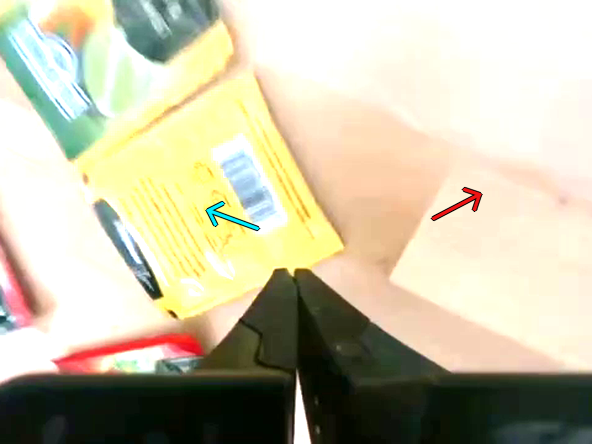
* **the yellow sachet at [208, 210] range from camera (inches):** 5.3
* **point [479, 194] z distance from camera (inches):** 4.8
